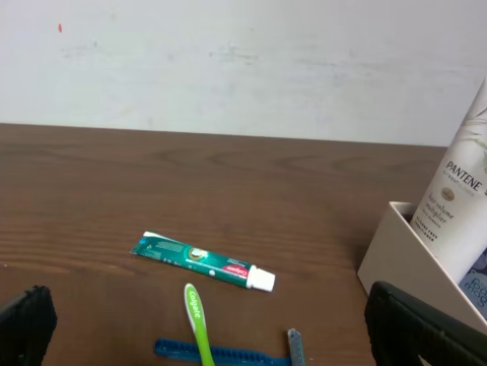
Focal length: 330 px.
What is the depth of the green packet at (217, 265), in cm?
33.0
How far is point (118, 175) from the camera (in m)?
0.470
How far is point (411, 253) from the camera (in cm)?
25.3
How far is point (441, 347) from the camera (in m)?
0.066
